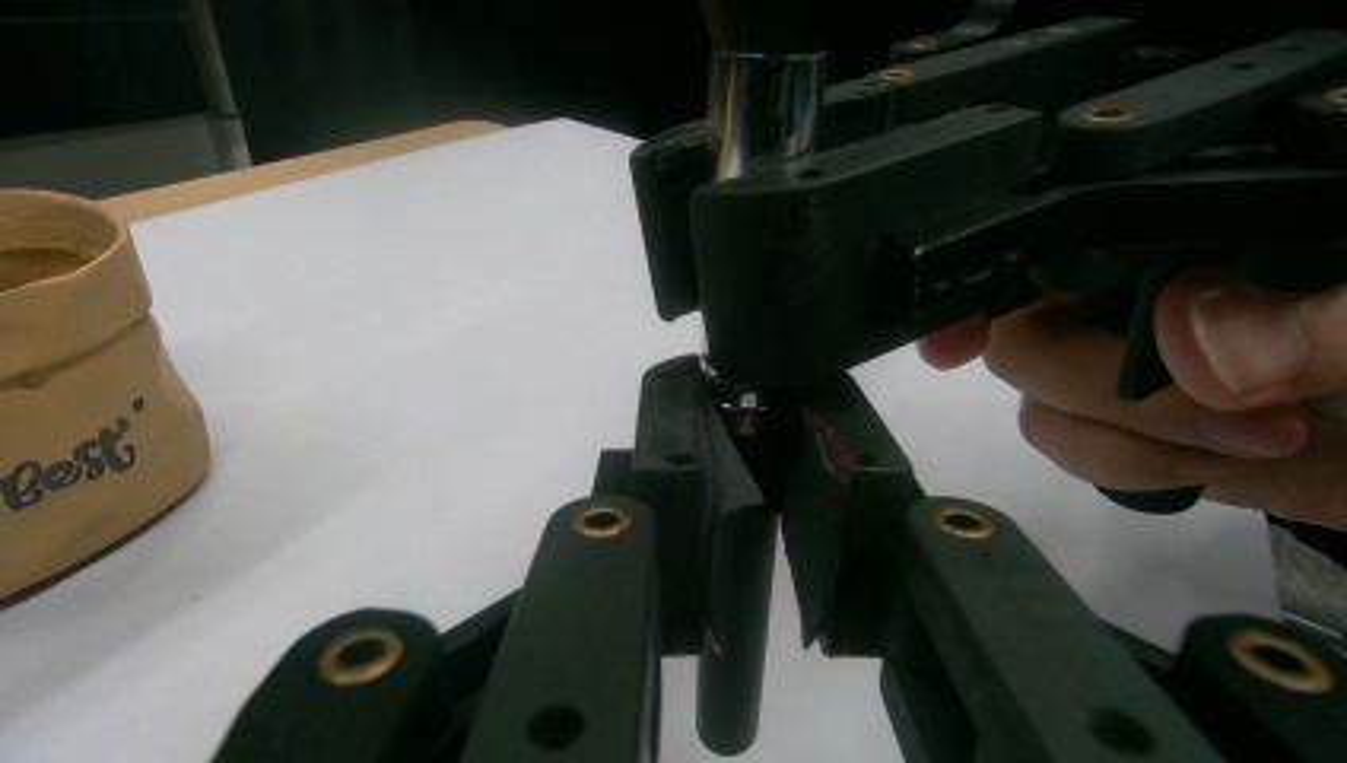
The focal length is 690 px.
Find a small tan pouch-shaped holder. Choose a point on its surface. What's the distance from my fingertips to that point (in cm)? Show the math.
Where the fingertips would meet: pixel (734, 428), depth ≈ 11.4 cm
Small tan pouch-shaped holder: pixel (106, 453), depth ≈ 17.0 cm
Forward = object depth - fingertip depth = 17.0 - 11.4 = 5.6 cm
Right of the fingertips ≈ -15.1 cm
Down from the fingertips ≈ 1.0 cm
Straight-line distance = sqrt(forward^2 + right^2 + down^2) = sqrt(5.6^2 + (-15.1)^2 + 1.0^2) = 16.1 cm
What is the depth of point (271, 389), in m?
0.25
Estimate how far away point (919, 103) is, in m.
0.11
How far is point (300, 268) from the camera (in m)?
0.32
